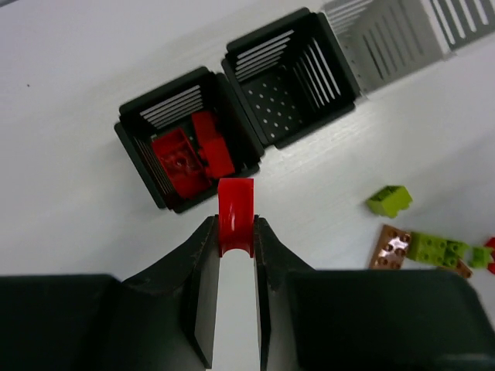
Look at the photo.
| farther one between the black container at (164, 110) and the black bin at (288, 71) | The black bin. |
